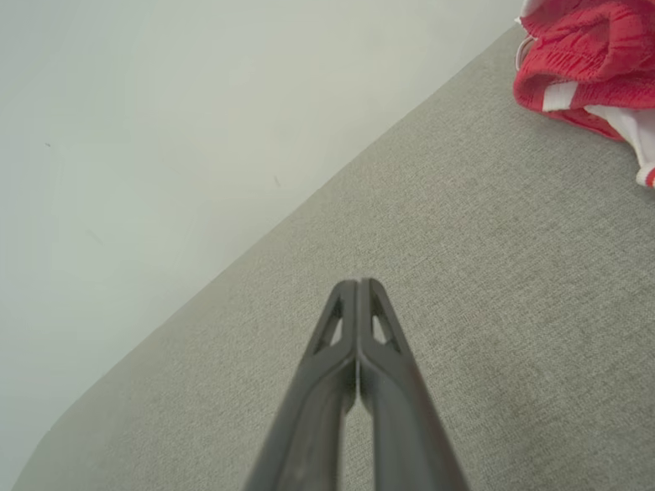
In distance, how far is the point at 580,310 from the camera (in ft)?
0.517

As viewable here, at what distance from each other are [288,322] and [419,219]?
11.9cm

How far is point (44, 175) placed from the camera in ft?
2.084

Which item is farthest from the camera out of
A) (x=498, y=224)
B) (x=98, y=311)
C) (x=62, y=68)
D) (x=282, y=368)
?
(x=98, y=311)

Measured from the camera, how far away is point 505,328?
17.5 centimetres

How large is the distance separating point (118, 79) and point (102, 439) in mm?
439

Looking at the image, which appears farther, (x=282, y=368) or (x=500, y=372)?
(x=282, y=368)

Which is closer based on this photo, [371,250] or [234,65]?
[371,250]

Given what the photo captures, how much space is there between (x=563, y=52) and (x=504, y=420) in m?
0.172

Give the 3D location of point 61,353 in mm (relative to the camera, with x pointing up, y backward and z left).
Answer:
(-201, -794, 489)

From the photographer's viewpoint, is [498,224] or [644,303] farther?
[498,224]

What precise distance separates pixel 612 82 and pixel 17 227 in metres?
0.776

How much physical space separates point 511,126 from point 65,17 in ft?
1.804

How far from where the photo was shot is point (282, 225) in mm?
462

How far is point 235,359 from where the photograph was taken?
319mm

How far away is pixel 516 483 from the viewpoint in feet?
0.452

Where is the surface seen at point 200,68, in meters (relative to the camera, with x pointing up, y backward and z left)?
(0.228, -0.574, 0.163)

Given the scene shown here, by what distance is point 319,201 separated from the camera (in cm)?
43.3

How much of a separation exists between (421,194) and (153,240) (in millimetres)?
526

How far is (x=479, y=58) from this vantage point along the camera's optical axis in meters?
0.411

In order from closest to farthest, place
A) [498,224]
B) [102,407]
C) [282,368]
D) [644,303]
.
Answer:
[644,303] < [498,224] < [282,368] < [102,407]

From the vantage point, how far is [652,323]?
13.7 centimetres

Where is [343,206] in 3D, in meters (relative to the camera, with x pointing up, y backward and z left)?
(0.035, -0.373, -0.014)
